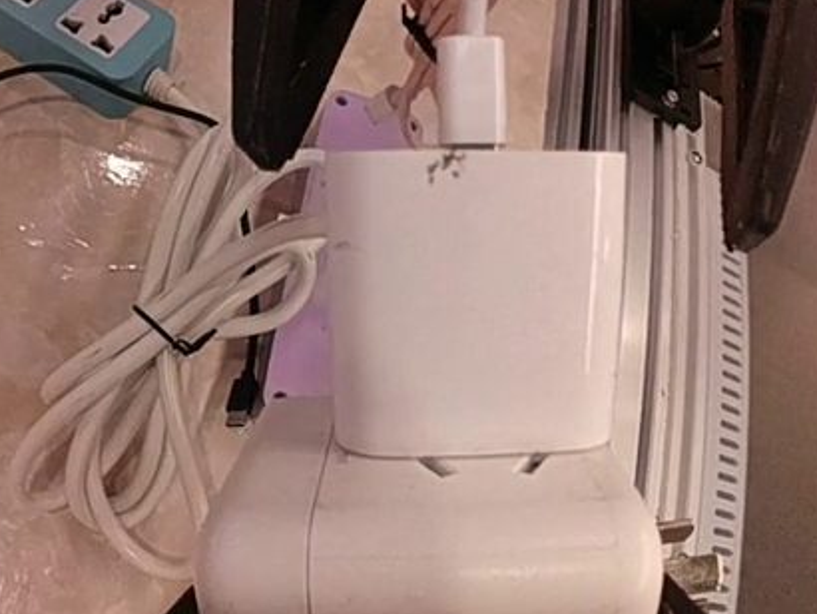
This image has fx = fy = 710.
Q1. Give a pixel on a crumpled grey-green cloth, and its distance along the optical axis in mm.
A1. I'd need a view that shows the crumpled grey-green cloth, and this one doesn't.

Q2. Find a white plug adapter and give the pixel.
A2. (475, 304)

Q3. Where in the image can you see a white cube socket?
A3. (425, 583)

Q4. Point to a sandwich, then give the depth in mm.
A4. I can't see the sandwich here.

